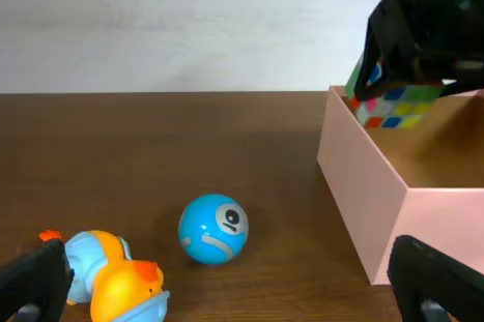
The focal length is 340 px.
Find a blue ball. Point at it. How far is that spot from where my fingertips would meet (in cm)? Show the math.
Where the fingertips would meet: pixel (229, 255), depth ≈ 9.5 cm
Blue ball: pixel (215, 220), depth ≈ 26.2 cm
Forward = object depth - fingertip depth = 26.2 - 9.5 = 16.7 cm
Right of the fingertips ≈ -1.3 cm
Down from the fingertips ≈ 3.1 cm
Total distance = sqrt(forward^2 + right^2 + down^2) = sqrt(16.7^2 + (-1.3)^2 + 3.1^2) = 17.0 cm
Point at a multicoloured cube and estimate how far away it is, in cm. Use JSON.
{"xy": [396, 110], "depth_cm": 32.5}
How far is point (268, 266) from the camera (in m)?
0.291
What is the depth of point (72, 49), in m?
0.568
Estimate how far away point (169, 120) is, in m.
0.524
